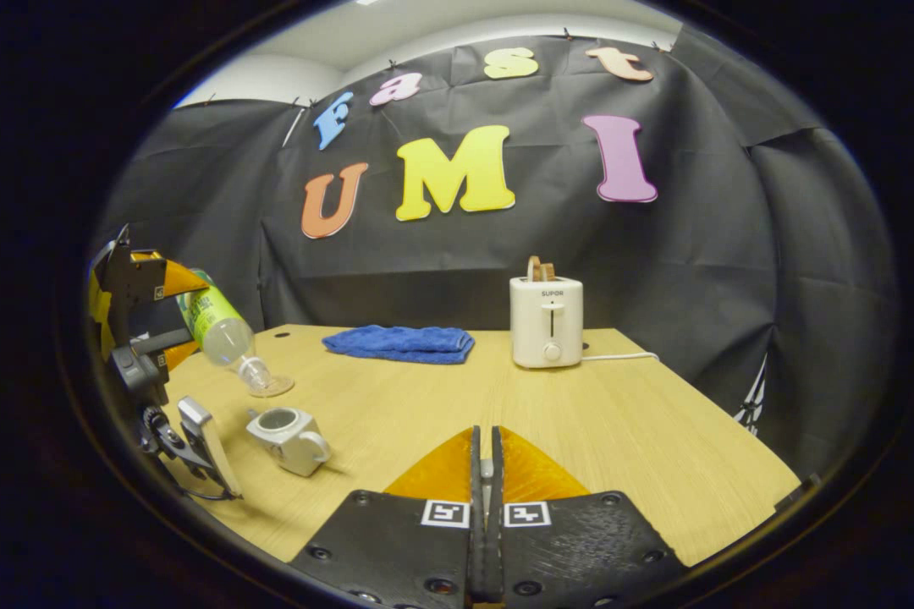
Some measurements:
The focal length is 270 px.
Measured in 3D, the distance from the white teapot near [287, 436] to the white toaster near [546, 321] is 15.8 inches.
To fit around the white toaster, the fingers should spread 4.9 inches.
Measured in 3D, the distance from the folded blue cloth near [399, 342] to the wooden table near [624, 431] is 18.5 inches.
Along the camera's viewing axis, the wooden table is 9.4 inches out.
